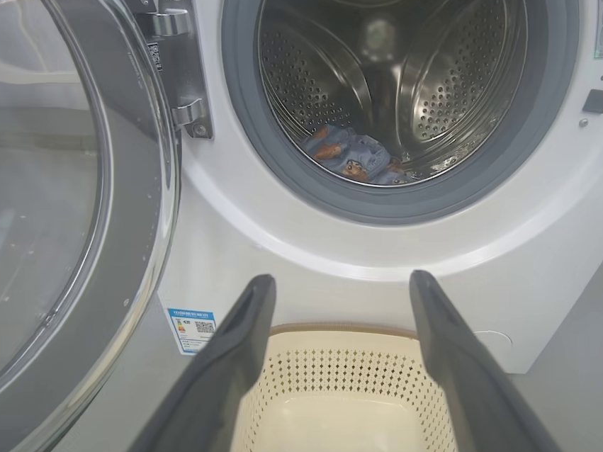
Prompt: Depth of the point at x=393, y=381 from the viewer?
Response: Its depth is about 50.0 cm.

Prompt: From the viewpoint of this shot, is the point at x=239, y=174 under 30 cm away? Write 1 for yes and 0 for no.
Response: 0

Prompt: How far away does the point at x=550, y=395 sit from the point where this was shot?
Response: It's 49.4 cm away.

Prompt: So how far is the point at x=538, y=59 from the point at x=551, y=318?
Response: It's about 33.8 cm.

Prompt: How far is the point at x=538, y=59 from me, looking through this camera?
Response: The camera is 28.8 cm from the point at x=538, y=59.

